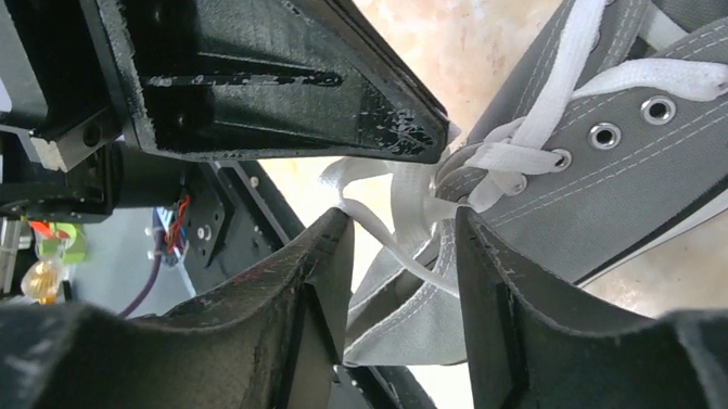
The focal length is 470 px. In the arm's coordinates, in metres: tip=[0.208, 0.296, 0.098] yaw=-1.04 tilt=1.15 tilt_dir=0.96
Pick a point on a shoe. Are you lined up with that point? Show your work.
Shoe: pixel (689, 79)
Going straight down, the gripper lands at: (436, 216)
Error right in the picture ≈ 0.077 m
Error up in the picture ≈ 0.037 m
Picture right, in the arm's axes = (cos(yaw), sin(yaw)) = (cos(-1.04), sin(-1.04)) = (0.506, -0.862)
Picture up, in the arm's axes = (-sin(yaw), cos(yaw)) = (0.862, 0.506)
Move = error right × picture right + error up × picture up = 0.077 × (0.506, -0.862) + 0.037 × (0.862, 0.506) = (0.071, -0.048) m
New position = tip + move = (0.208, 0.296) + (0.071, -0.048) = (0.279, 0.248) m
Length of the move = √(0.071² + (-0.048)²) = 0.086 m
Lined up (within 0.02 m)? 0.086 ≥ 0.02, so no
